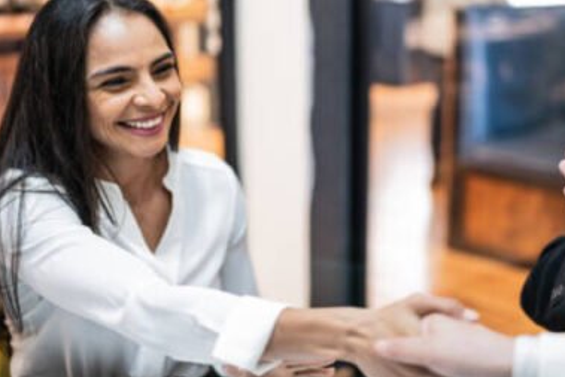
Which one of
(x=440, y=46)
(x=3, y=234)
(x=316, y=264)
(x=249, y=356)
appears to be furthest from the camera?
(x=440, y=46)

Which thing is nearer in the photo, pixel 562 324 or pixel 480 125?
pixel 562 324

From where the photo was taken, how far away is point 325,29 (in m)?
3.02

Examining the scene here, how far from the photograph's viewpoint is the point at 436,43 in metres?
5.67

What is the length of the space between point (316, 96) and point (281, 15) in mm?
300

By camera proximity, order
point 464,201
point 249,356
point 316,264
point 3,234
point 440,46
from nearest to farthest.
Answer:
point 249,356
point 3,234
point 316,264
point 464,201
point 440,46

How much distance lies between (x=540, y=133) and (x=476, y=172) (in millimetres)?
350

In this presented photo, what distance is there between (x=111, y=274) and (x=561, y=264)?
790mm

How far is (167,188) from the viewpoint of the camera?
1.77 metres

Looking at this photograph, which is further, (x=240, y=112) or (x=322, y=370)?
(x=240, y=112)

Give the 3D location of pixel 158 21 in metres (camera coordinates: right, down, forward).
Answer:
(-0.22, -0.30, 1.70)

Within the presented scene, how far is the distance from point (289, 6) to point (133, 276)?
1.83 metres

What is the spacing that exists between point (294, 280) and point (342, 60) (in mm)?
803

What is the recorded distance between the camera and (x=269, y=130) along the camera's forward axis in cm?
326

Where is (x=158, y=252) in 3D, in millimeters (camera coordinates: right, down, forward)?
(-225, 116, 1706)

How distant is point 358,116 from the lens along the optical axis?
122 inches

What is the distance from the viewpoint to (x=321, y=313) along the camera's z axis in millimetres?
1311

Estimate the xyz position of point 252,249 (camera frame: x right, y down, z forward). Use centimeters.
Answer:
(-11, 22, 340)

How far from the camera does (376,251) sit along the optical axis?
4264 mm

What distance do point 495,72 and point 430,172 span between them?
1396mm

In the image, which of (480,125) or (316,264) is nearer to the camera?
(316,264)

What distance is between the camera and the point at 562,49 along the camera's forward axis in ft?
13.3

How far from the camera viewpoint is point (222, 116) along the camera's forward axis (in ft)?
11.0
